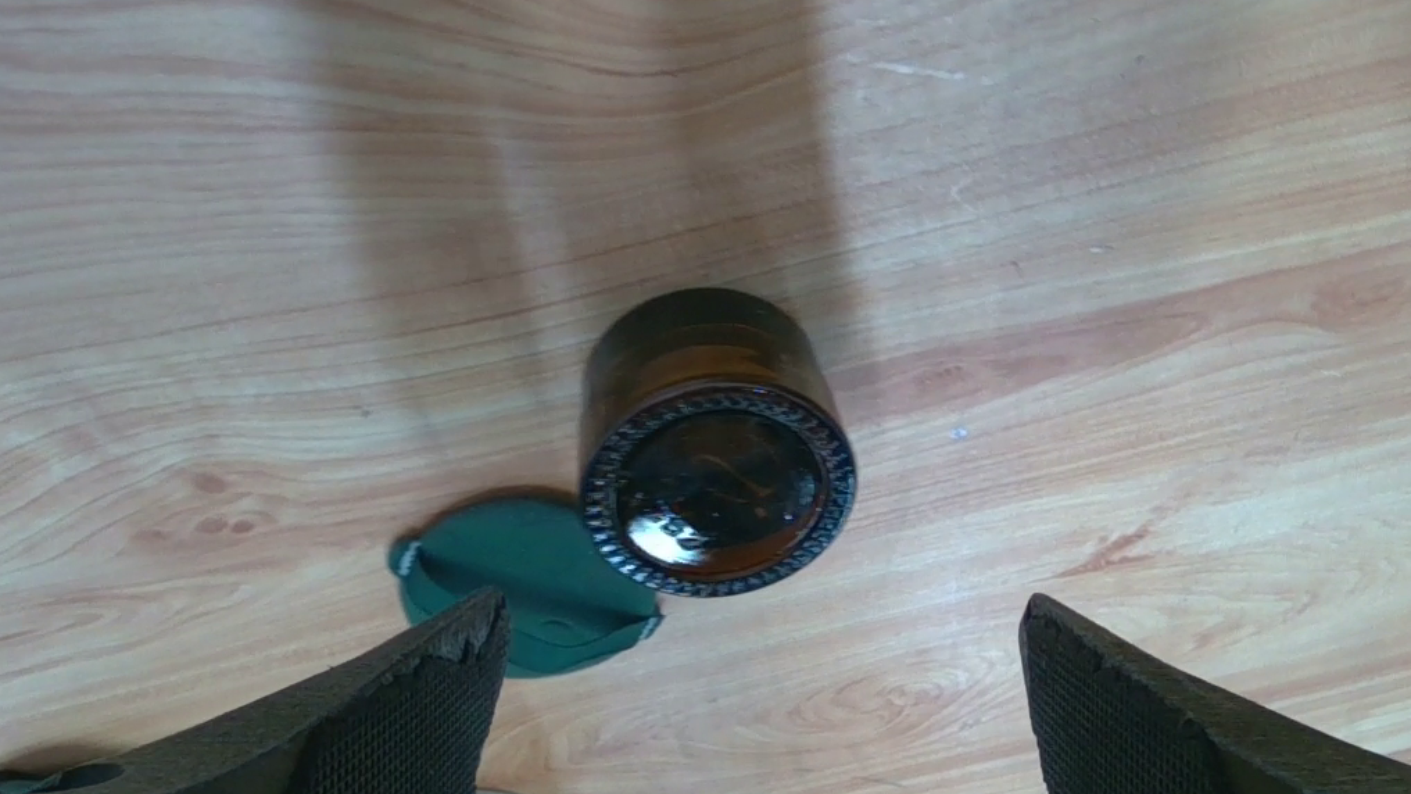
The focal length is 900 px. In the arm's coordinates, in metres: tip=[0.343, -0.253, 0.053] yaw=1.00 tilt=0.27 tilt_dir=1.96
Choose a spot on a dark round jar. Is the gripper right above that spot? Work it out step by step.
Dark round jar: pixel (717, 471)
Where the gripper would land: (753, 568)
Error right in the image ≈ -0.005 m
Error up in the image ≈ 0.021 m
Image right, in the arm's axes = (cos(yaw), sin(yaw)) = (cos(1.00), sin(1.00)) = (0.540, 0.841)
Image up, in the arm's axes = (-sin(yaw), cos(yaw)) = (-0.841, 0.540)
Move = error right * image right + error up * image up = -0.005 * (0.540, 0.841) + 0.021 * (-0.841, 0.540) = (-0.020, 0.007) m
Target = tip + move = (0.343, -0.253) + (-0.020, 0.007) = (0.323, -0.246) m
Length of the move = sqrt((-0.020)^2 + 0.007^2) = 0.021 m
Lined up (within 0.02 m)? 0.021 >= 0.02, so no
